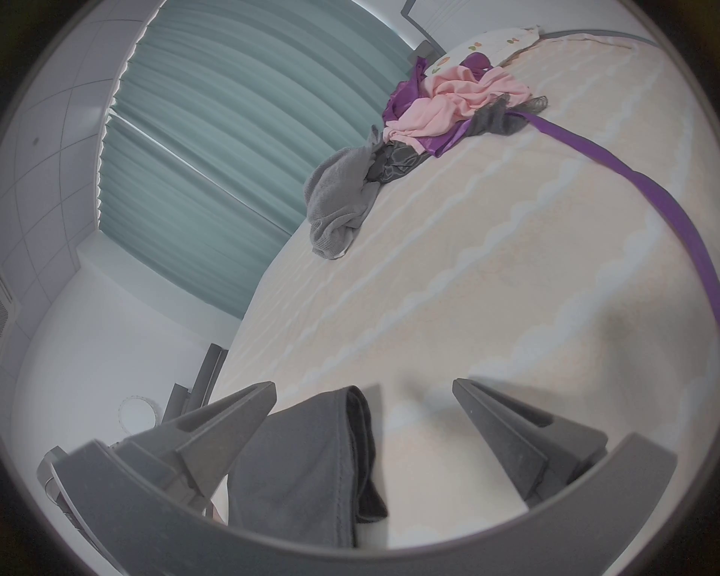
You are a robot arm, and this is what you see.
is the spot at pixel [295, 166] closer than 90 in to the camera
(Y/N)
Y
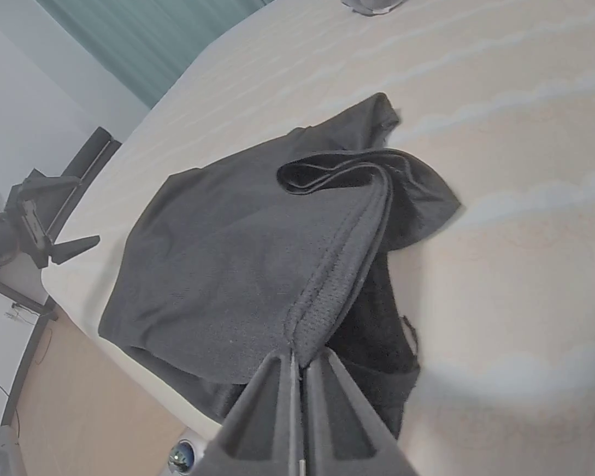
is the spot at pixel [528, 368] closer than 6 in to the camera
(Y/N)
Y
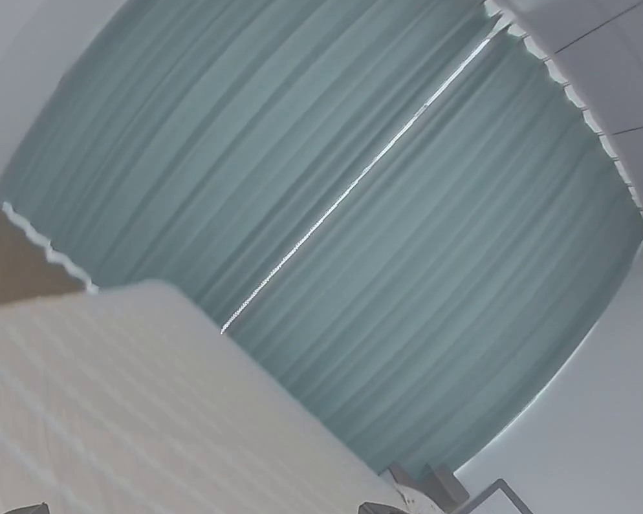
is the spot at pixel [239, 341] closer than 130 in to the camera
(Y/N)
Y
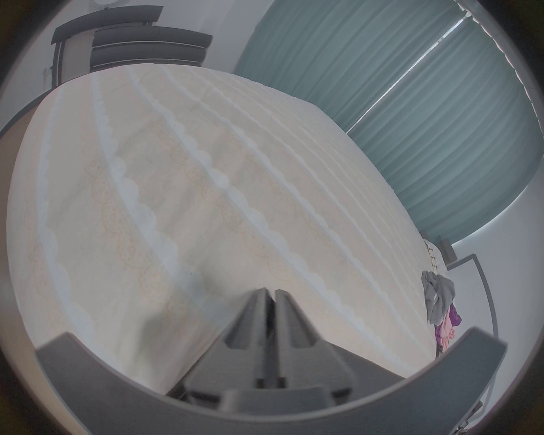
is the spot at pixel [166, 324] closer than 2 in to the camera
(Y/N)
N
